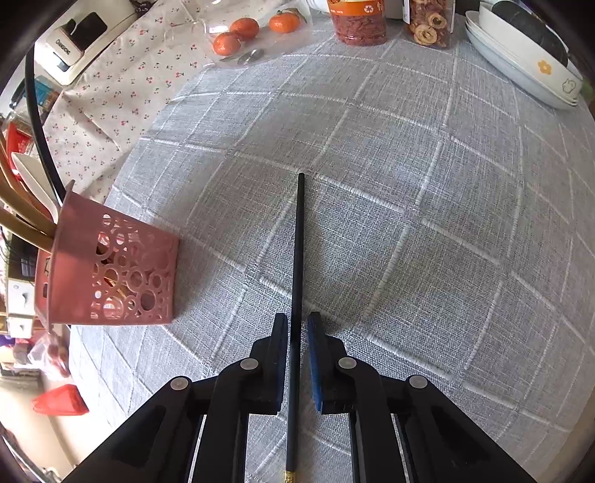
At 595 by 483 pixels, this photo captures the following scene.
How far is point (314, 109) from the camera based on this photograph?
5.83 inches

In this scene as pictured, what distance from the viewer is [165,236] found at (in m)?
0.145

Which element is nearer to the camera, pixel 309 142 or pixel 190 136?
pixel 309 142

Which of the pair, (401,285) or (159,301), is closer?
(401,285)

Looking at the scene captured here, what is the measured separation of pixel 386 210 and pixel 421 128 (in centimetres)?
7.3

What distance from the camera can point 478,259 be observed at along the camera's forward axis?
4.10 inches

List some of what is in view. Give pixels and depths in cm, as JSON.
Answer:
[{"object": "black chopstick", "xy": [297, 260], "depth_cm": 13.0}, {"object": "grey tablecloth", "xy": [409, 222], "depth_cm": 11.9}]

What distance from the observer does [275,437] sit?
0.117 metres

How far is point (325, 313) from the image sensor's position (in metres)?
0.123

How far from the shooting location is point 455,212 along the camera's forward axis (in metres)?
0.112

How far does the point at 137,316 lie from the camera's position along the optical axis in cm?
11.7

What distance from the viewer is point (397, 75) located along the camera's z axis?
13.5 centimetres

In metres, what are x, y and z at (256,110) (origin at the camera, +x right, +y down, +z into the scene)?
(-0.037, -0.130, 0.164)

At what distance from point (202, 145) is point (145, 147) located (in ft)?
0.359

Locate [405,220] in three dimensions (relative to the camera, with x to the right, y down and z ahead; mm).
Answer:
(61, -24, 120)

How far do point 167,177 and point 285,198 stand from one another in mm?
126

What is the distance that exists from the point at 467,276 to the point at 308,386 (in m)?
0.111

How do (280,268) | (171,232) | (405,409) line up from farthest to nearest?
(171,232)
(280,268)
(405,409)
